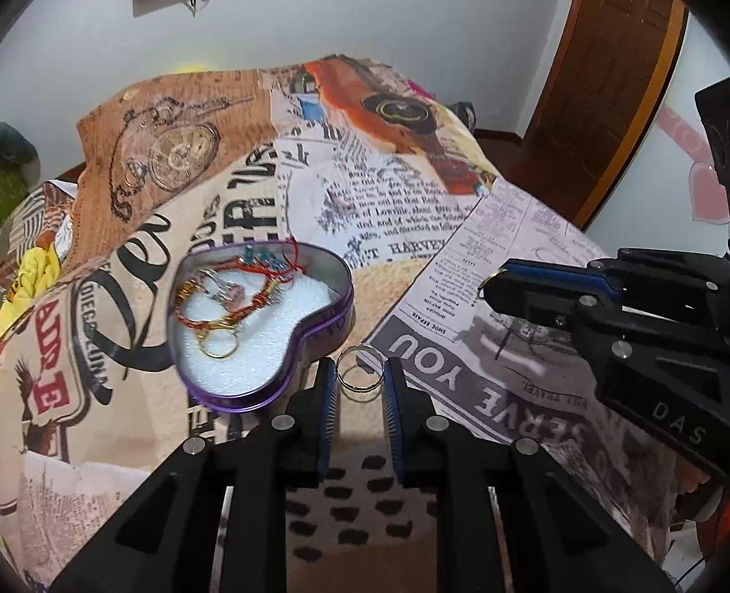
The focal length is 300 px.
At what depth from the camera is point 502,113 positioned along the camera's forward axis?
1578 millimetres

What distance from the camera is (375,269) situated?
192mm

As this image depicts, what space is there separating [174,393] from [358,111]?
1.840ft

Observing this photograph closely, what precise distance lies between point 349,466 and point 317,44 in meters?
1.446

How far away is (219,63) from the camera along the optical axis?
825 mm

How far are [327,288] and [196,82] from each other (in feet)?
2.032

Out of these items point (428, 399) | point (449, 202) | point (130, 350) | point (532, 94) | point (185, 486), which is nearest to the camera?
point (185, 486)

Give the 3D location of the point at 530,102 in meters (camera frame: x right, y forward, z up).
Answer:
(1.164, 1.483, 1.352)

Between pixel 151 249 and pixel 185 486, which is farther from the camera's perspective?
pixel 151 249

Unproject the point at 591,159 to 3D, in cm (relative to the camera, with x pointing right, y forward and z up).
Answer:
(135.6, 122.1, 80.7)

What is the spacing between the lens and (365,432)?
12.5 centimetres

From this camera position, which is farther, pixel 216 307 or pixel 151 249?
pixel 151 249

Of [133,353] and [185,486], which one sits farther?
[133,353]

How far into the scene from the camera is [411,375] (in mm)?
149

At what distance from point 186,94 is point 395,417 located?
586 mm

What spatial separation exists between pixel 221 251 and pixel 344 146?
245 millimetres

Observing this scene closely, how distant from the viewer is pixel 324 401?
9.1cm

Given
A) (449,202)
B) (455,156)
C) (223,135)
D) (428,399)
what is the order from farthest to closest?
1. (455,156)
2. (223,135)
3. (449,202)
4. (428,399)

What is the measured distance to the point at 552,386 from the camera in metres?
0.136

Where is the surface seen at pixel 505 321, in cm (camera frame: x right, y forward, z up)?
(9.0, 17.4, -1.6)

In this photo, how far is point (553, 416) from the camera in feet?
0.400

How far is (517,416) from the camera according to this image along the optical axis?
0.131 meters

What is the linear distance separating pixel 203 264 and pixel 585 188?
77.62 inches
